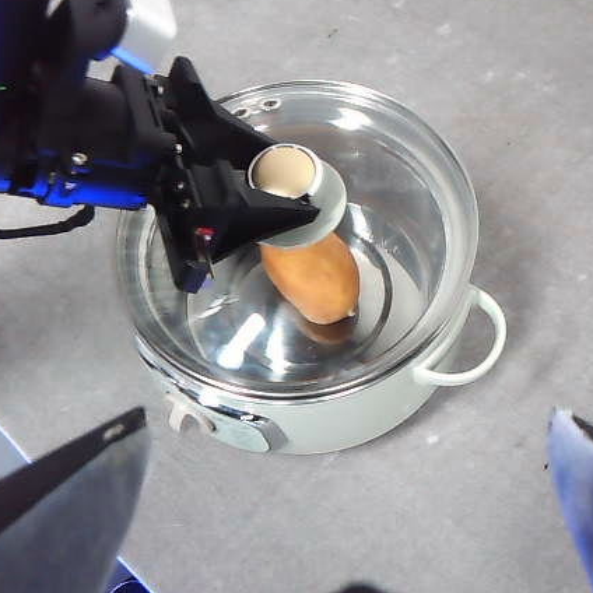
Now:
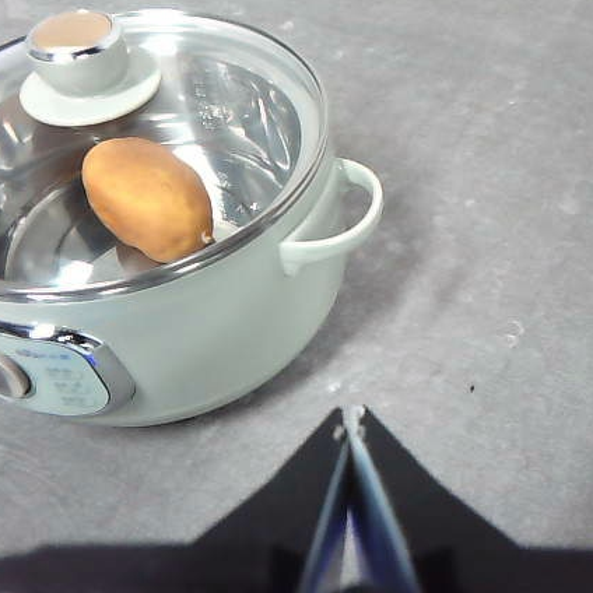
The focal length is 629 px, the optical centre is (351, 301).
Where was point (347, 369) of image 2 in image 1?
[445, 426]
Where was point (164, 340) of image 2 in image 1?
[316, 425]
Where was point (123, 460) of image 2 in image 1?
[264, 467]
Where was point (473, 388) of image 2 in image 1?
[547, 466]
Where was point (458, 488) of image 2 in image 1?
[516, 550]
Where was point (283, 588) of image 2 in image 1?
on the gripper
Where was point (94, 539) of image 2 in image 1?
[241, 526]
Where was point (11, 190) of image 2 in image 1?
hidden
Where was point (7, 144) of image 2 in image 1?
hidden
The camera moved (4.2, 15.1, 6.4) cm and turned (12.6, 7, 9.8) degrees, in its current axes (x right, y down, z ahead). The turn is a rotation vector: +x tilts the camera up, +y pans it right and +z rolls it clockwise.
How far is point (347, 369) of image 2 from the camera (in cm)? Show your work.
Match in image 1: (445, 426)
Lens distortion: small
Without the rotation = (445, 426) rotated by (-12.6, -7, -9.8) degrees = (404, 563)
Parallax in y = 563 - 369 = 194 px
Pixels from centre = 563 - 301 = 262 px
Depth = (focal length * move down - pixels from centre * move ahead) / parallax = (629 * 15.1 - 262 * 6.4) / 194 = (9497.9 - 1676.8) / 194 = 7821.1 / 194 = 40.3 cm
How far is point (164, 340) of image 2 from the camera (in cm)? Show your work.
Match in image 1: (316, 425)
Lens distortion: small
Without the rotation = (316, 425) rotated by (-12.6, -7, -9.8) degrees = (269, 592)
Parallax in y = 592 - 340 = 252 px
Pixels from centre = 592 - 301 = 291 px
Depth = (focal length * move down - pixels from centre * move ahead) / parallax = (629 * 15.1 - 291 * 6.4) / 252 = (9497.9 - 1862.4) / 252 = 7635.5 / 252 = 30.3 cm
